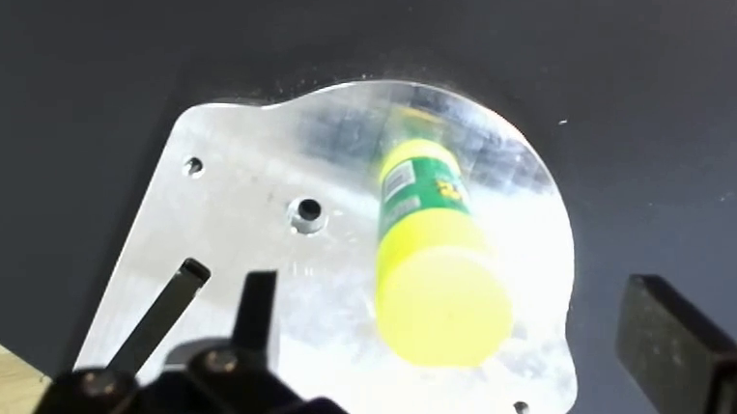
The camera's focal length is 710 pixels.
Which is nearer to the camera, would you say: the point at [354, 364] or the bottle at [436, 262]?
bottle at [436, 262]
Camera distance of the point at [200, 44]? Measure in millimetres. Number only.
273
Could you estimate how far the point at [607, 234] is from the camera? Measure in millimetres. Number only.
288
